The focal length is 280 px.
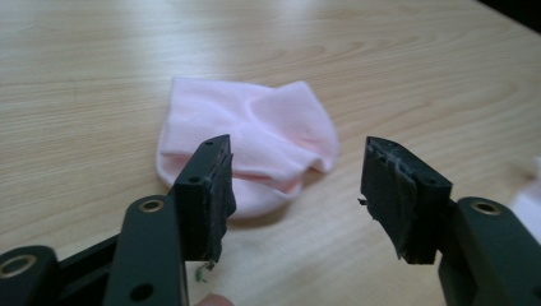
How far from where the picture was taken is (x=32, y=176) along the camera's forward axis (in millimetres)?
127

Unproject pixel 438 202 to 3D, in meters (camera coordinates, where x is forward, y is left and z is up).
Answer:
(0.058, -0.035, -0.010)

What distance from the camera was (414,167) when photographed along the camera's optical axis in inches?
2.55

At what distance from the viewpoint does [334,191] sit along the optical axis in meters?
0.154

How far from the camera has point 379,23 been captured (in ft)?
1.055

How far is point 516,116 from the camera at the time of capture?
0.800 ft

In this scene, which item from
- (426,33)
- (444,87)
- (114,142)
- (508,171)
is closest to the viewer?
(114,142)

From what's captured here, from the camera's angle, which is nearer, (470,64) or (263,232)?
(263,232)

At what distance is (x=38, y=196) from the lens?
0.398 feet

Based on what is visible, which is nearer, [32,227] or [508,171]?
[32,227]

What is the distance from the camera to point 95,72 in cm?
17.9

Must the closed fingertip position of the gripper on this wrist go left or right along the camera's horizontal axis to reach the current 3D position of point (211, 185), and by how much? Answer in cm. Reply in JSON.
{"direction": "left", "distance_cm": 2.4}

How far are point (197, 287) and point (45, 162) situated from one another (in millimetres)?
96

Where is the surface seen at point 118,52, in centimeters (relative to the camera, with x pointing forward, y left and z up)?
(19.6, 10.9, 7.2)

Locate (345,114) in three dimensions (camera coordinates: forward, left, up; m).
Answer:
(0.200, -0.054, 0.028)

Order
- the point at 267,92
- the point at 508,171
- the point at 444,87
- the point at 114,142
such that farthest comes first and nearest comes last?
the point at 444,87 > the point at 508,171 > the point at 267,92 > the point at 114,142

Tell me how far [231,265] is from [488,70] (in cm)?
33.5

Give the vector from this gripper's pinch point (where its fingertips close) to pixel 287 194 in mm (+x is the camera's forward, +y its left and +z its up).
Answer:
(16, 2, -12)

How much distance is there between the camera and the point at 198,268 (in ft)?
0.376

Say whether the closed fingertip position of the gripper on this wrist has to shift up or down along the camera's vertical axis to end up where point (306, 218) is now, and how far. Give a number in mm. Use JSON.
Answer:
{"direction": "down", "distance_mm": 25}

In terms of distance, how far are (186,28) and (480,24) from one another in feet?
1.334

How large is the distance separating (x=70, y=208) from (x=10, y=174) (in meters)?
0.035

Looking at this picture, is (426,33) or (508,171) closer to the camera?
(508,171)

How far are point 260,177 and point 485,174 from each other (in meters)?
0.161

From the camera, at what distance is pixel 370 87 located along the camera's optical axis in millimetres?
230

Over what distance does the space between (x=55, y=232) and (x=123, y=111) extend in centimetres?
7.5

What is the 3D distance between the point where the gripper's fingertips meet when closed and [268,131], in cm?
4.6
